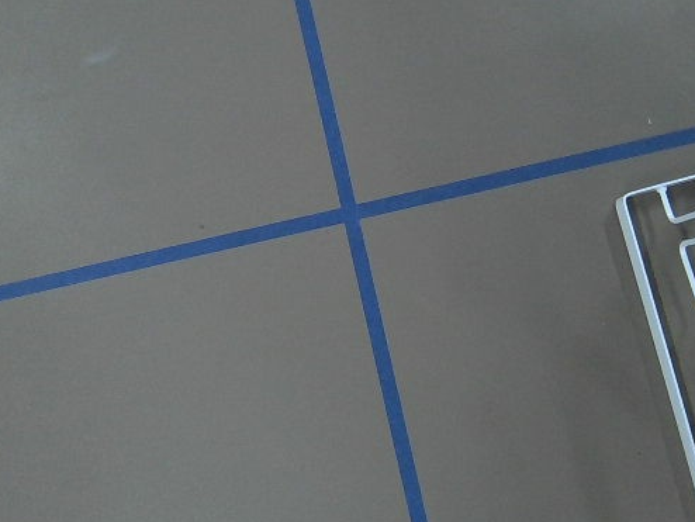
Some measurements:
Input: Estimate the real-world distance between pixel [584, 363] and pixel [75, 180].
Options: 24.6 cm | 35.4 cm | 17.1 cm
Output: 35.4 cm
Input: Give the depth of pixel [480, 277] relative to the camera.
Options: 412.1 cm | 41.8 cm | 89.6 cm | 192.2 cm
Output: 41.8 cm
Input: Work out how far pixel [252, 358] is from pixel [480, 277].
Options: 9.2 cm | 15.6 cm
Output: 15.6 cm
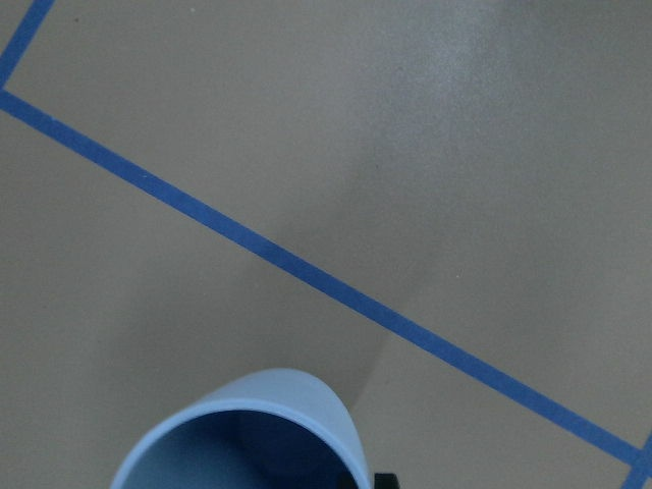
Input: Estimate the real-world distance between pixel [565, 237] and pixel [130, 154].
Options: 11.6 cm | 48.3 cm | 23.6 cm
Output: 23.6 cm
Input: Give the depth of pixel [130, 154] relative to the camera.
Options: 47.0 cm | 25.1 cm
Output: 25.1 cm
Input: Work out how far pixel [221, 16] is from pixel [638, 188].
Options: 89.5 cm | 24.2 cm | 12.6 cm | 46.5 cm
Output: 24.2 cm
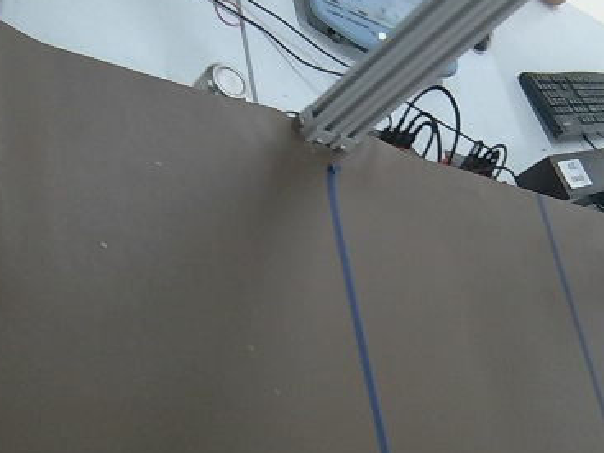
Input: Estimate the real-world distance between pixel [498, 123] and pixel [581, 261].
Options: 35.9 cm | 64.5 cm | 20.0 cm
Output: 35.9 cm
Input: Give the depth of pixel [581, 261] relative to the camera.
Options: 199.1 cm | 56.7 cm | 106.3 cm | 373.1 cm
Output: 106.3 cm
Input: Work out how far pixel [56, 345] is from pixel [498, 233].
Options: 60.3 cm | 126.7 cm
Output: 60.3 cm
